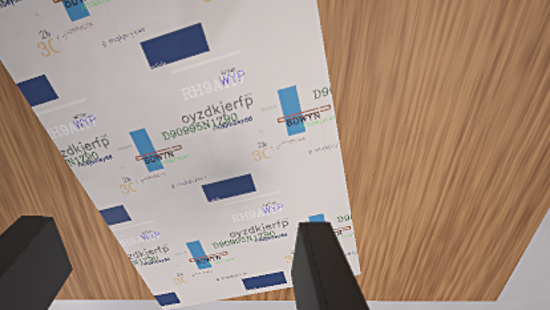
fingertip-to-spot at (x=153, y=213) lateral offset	Left: 2.5cm
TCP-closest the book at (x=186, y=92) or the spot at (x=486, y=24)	The book at (x=186, y=92)
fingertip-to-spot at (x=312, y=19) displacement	Right: 4.6cm; up: 6.4cm; forward: 4.7cm
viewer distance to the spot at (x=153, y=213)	14.6cm
